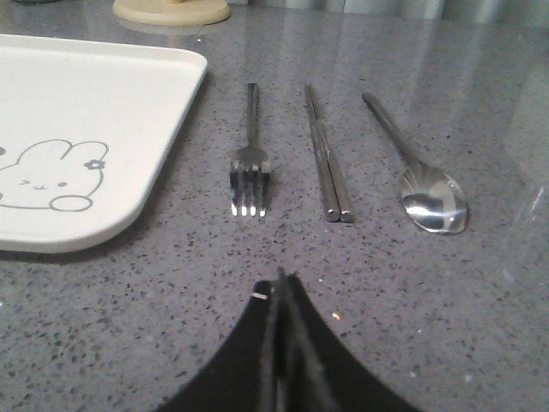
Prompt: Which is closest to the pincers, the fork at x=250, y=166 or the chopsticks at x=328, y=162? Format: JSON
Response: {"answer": "fork"}

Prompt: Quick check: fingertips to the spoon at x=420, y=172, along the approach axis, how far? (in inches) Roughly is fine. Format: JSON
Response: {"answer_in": 6}

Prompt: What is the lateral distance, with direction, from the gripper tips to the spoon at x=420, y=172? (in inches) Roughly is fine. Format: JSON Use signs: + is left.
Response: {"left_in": -3}

